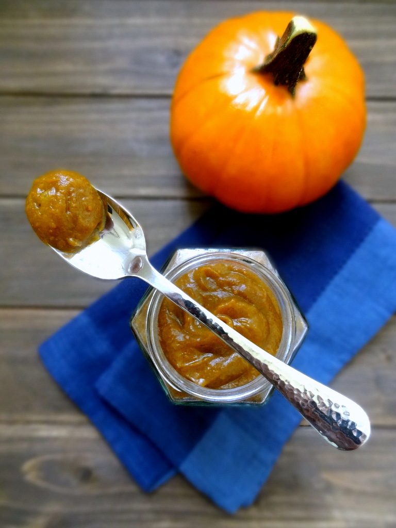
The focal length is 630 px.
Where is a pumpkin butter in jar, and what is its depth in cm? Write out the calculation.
Location: (234, 306)
Endpoints: (162, 386), (273, 267)
Apparent span = √((273 - 162)² + (386 - 267)²) = 163 px
Actual span ≈ 7.8 cm
Depth = focal length · actual span / apparent span = 630 · 7.8 / 163 = 30.1 cm
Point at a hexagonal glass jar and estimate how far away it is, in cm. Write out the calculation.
Location: (159, 358)
Endpoints: (154, 370), (284, 283)
Apparent span = √((284 - 154)² + (370 - 283)²) = 156 px
Actual span ≈ 7.6 cm
Depth = focal length · actual span / apparent span = 630 · 7.6 / 156 = 30.7 cm
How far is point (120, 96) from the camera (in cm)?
38.3
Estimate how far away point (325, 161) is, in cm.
32.6
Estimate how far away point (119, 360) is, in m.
0.37
